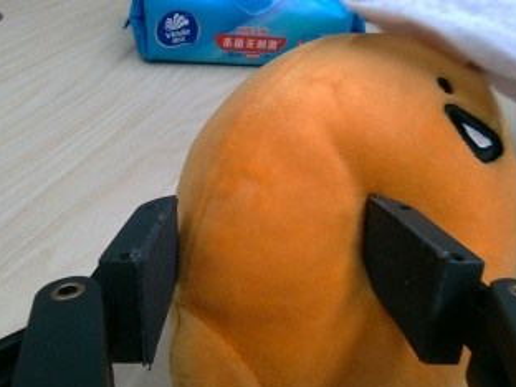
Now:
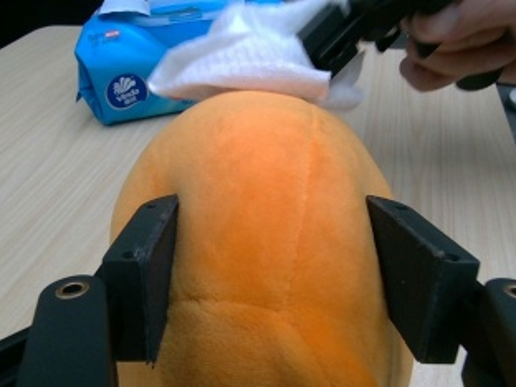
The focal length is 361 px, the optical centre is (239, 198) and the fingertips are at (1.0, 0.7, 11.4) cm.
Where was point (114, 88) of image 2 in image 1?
[166, 23]
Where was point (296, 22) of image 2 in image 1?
out of view
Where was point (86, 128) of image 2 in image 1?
[125, 59]
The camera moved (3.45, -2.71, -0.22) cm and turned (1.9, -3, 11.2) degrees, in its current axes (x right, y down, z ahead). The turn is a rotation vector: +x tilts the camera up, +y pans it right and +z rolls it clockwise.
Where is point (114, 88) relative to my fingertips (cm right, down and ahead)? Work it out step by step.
Match in image 1: (166, 23)
Lens distortion: small
Corrected for the turn = (166, 23) rotated by (-1.9, 3, -11.2) degrees = (156, 54)
Disparity in x = 156 - 114 = 42 px
Pixels from centre = 156 - 239 = -83 px
Depth = (focal length * move right - pixels from centre * move ahead) / disparity = (361 * 3.45 - (-83) * (-0.22)) / 42 = (1245.45 - 18.26) / 42 = 1227.19 / 42 = 29.2 cm
Right of the camera = (x - centre x) * depth / focal length = (114 - 239) * 29.2 / 361 = -10.1 cm
Down from the camera = (y - centre y) * depth / focal length = (88 - 198) * 29.2 / 361 = -8.9 cm
Offset = (right, down, depth) - fingertips = (-10.1, -8.9, 29.2) - (1.0, 0.7, 11.4) = (-11.1, -9.6, 17.8) cm
If I closed now, would that point be between the fingertips? no
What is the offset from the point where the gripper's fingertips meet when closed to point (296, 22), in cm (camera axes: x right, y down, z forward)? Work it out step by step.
Match in image 1: out of view, so can't triangulate
Estimated depth ~ 14.2 cm
Right of the camera = (x - centre x) * depth / focal length = (296 - 239) * 14.2 / 361 = 2.2 cm
Down from the camera = (y - centre y) * depth / focal length = (22 - 198) * 14.2 / 361 = -6.9 cm
Offset = (right, down, depth) - fingertips = (2.2, -6.9, 14.2) - (1.0, 0.7, 11.4) = (1.2, -7.6, 2.8) cm
If I closed now, would that point be between the fingertips? no
